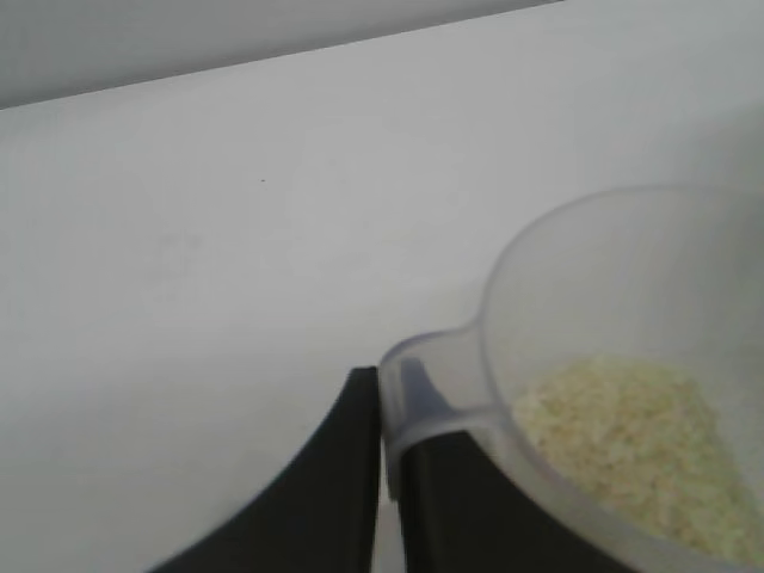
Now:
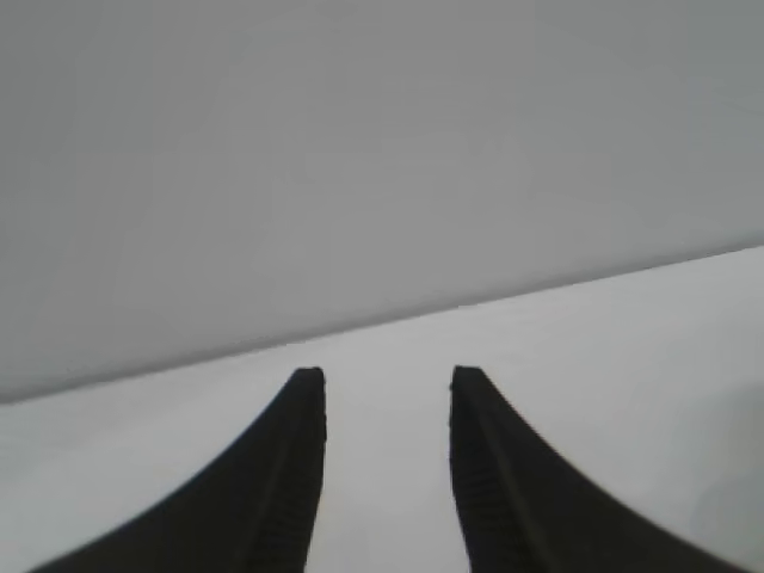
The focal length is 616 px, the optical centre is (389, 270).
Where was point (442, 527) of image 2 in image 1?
[220, 364]
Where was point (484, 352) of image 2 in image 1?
[353, 151]
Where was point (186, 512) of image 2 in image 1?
on the gripper
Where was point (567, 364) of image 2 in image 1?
[466, 163]
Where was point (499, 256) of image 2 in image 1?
[405, 45]
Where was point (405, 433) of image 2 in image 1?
[206, 245]
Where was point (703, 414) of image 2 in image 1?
[651, 220]
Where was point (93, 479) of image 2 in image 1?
out of view
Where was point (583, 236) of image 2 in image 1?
[521, 22]
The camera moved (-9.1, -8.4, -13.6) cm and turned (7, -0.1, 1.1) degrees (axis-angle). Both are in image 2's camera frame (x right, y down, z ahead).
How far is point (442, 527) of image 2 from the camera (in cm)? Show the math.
Same point in image 1: (220, 364)
Lens distortion: small
With the camera's turn undone = (220, 364) rotated by (-7, 0.1, -1.1) degrees = (219, 446)
Disparity in x = 219 - 442 = -223 px
Pixels from centre = 219 - 389 = -170 px
Depth = (focal length * move right - pixels from centre * move ahead) / disparity = (616 * (-9.1) - (-170) * (-13.6)) / (-223) = (-5605.6 - 2312) / (-223) = -7917.6 / (-223) = 35.5 cm
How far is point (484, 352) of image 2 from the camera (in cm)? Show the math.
Same point in image 1: (353, 151)
Lens distortion: small
With the camera's turn undone = (353, 151) rotated by (-7, 0.1, -1.1) degrees = (353, 228)
Disparity in x = 353 - 484 = -131 px
Pixels from centre = 353 - 389 = -36 px
Depth = (focal length * move right - pixels from centre * move ahead) / disparity = (616 * (-9.1) - (-36) * (-13.6)) / (-131) = (-5605.6 - 489.6) / (-131) = -6095.2 / (-131) = 46.5 cm
